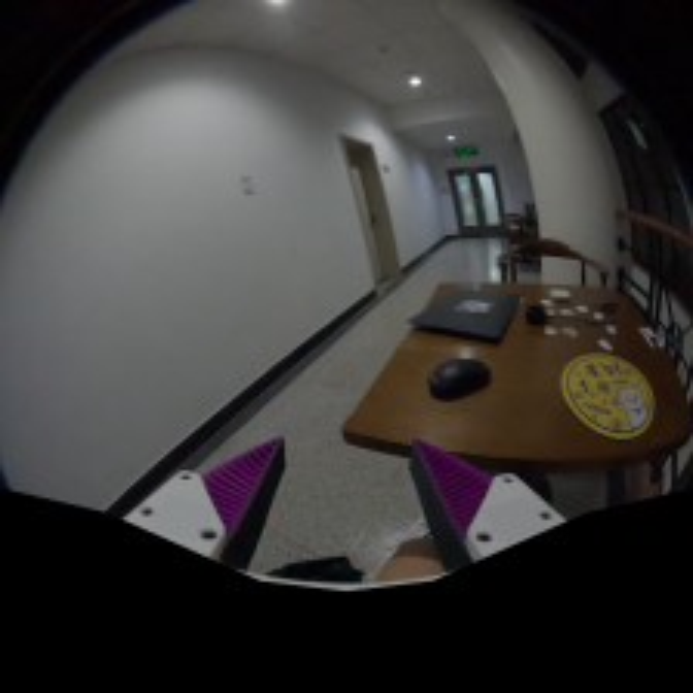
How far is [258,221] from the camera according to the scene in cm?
178.1

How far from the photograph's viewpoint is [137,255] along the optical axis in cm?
108.7

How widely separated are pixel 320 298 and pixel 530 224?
13.255ft

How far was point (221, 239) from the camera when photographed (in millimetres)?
1553

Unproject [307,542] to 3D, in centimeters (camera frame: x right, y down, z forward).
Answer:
(-16.4, 82.2, 89.6)

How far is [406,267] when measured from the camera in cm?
431.5

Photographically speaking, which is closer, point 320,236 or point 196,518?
point 196,518

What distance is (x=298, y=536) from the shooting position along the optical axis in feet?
3.051

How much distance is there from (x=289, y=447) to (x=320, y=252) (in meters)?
1.745

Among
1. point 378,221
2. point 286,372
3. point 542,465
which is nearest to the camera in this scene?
point 542,465

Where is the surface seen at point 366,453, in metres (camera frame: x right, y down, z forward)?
(0.099, 0.549, 1.307)

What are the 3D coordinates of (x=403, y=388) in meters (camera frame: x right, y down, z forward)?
(0.095, 0.071, 0.443)

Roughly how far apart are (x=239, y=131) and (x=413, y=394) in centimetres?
216.4

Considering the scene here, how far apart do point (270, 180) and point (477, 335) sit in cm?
200.7

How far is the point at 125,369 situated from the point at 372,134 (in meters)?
4.036

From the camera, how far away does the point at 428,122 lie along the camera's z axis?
3.230m

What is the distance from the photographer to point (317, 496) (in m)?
1.121

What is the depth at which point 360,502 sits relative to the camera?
1.046 m

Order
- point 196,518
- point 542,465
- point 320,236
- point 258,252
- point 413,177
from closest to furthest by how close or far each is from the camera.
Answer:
1. point 196,518
2. point 542,465
3. point 258,252
4. point 320,236
5. point 413,177

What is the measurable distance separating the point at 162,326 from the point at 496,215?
280.48 inches

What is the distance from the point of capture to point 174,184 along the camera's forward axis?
3.812ft

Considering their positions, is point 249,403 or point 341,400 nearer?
point 341,400

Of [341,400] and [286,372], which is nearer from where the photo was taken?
[341,400]
